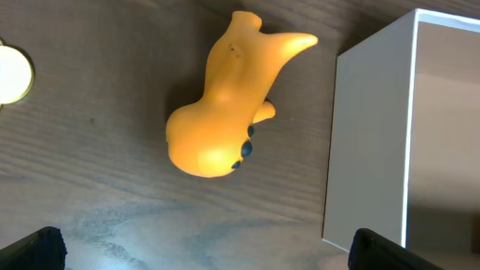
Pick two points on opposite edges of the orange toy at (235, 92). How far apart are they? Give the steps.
True size ≈ 12.8 cm
Edges: (187, 172), (271, 35)
Size in the image = √((271 − 187)² + (172 − 35)²) = 161 px
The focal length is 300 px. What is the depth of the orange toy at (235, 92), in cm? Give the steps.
Distance from the camera = focal length × true size ÷ size in the image = 300 × 12.8 ÷ 161 = 23.9 cm
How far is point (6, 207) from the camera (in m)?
0.258
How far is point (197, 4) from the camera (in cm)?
29.7
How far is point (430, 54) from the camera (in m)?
0.271
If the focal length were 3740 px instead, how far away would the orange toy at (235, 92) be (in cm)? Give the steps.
Distance from the camera = focal length × true size ÷ size in the image = 3740 × 12.8 ÷ 161 = 297.3 cm
